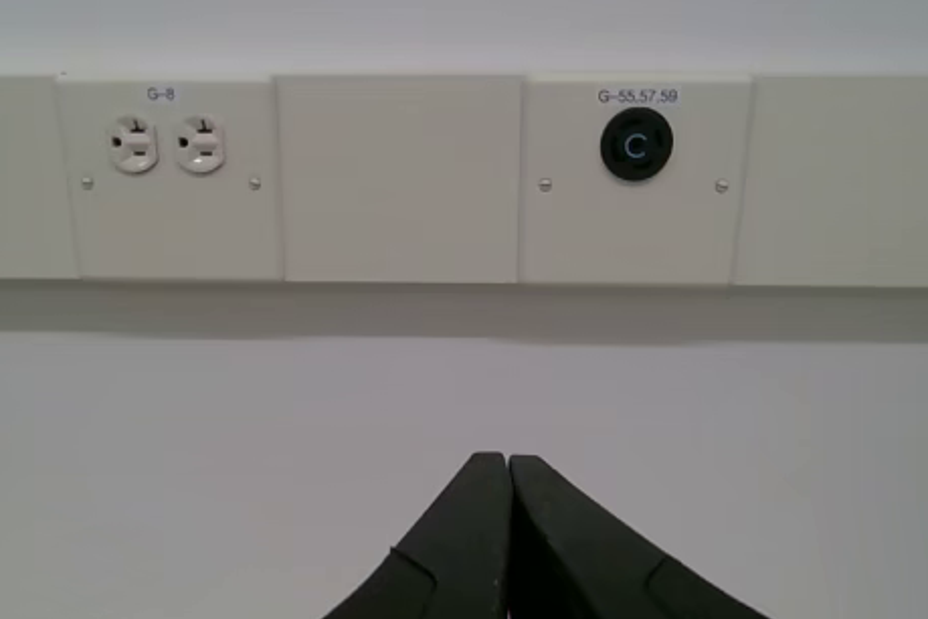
is the round socket near (635,136) thinner than 0.094m across
Return a boolean.
true

Can you tell how far the round socket near (635,136) is from the camera?
about 0.419m

